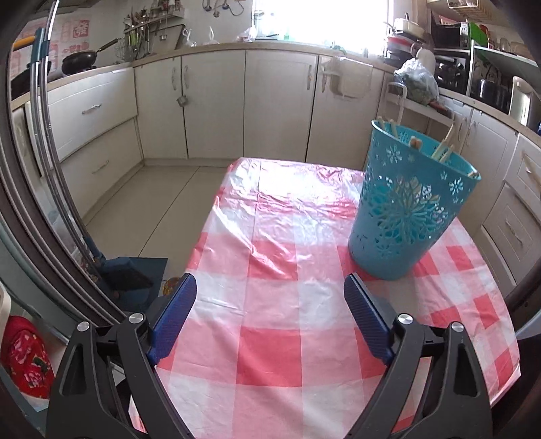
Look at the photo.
How far back from the lens is point (289, 228)?
Options: 21.9 in | 10.9 in | 2.7 in | 5.4 in

10.9 in

Distance of the red-and-white checked tablecloth seen at (271, 270) from camera < 4 in?
Options: No | Yes

No

I'd like to know the distance between the red-and-white checked tablecloth seen at (271, 270) and the teal cut-out basket seen at (406, 206).
Options: 6.0 in | 9.9 in | 26.9 in | 16.3 in

6.0 in

Let me know the depth of the teal cut-out basket seen at (406, 206).
Options: 9.1 in | 6.1 in

6.1 in

Could you check which is nearer to the camera, point (270, 289) or point (387, 103)?
Options: point (387, 103) | point (270, 289)

point (270, 289)

How long would a straight line from point (145, 171) to point (191, 93) be?
Options: 7.7 in | 45.1 in | 25.0 in | 13.9 in

25.0 in

I'd like the distance from the camera to point (149, 190).
Options: 84.7 in | 42.3 in | 10.5 in | 21.1 in

42.3 in

